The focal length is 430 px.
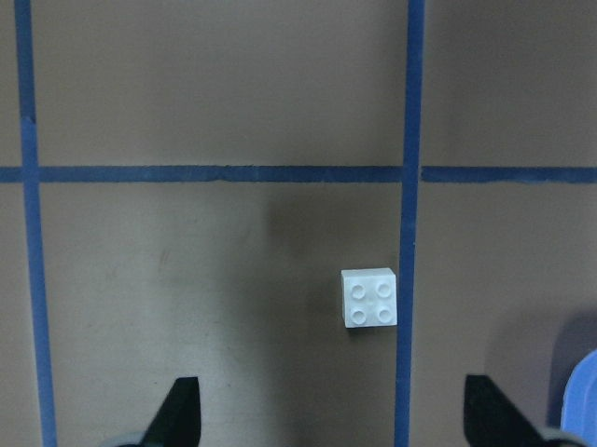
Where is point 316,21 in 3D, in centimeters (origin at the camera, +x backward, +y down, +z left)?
(-24.3, -11.3, -0.8)

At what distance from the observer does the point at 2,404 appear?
0.875 feet

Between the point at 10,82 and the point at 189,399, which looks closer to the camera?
the point at 189,399

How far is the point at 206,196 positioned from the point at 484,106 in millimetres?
170

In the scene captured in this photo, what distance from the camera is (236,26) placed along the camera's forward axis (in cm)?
24.2

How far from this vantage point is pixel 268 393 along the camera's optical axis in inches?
10.55

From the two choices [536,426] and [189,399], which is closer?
[189,399]

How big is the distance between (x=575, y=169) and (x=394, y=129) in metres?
0.112

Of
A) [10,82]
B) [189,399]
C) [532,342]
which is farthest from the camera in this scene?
[532,342]

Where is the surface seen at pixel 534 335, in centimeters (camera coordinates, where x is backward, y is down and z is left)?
(-26.5, 7.0, -14.2)

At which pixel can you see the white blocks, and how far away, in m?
(368,298), 0.244 m

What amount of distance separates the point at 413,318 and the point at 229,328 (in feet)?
0.368

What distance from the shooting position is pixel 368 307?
24.4 centimetres

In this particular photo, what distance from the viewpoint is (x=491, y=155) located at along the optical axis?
0.253 metres

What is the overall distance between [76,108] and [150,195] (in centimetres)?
6.4

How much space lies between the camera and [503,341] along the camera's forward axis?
10.44 inches

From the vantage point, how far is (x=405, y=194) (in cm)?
25.3

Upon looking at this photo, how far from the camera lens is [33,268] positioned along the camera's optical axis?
25.6 cm
